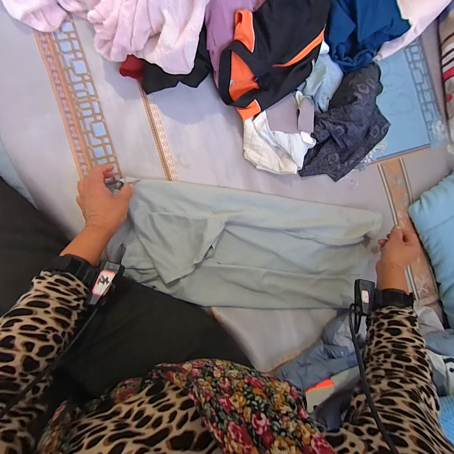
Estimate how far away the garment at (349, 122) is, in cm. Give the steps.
Edges: (380, 69), (299, 175)
True span ≈ 31.3 cm
Span in pixels = √((380 − 299)² + (175 − 69)²) = 133 px
Focal length ≈ 240 px
Depth = focal length × true span ÷ span in pixels = 240 × 31.3 ÷ 133 = 56.5 cm
